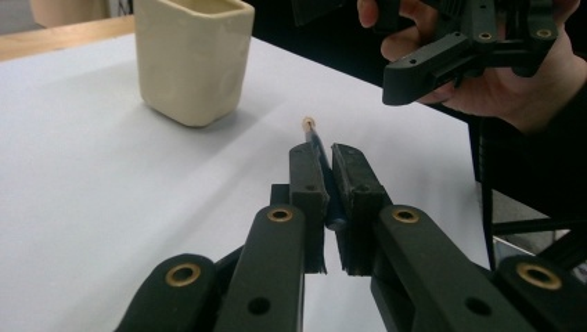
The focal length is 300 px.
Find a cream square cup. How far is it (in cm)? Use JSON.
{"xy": [193, 33], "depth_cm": 23.4}
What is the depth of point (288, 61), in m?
0.482
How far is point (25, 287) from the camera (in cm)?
16.0
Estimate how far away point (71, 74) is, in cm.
31.4
